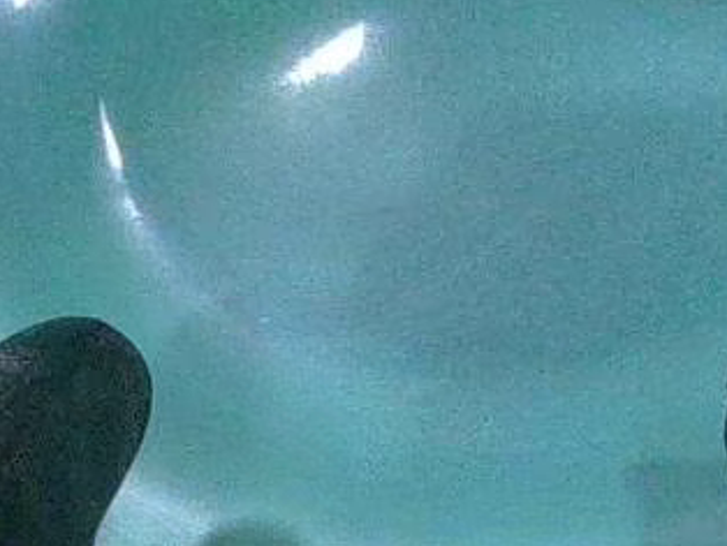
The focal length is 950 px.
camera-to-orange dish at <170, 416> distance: no orange dish visible
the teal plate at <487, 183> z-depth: 138mm
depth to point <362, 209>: 144mm
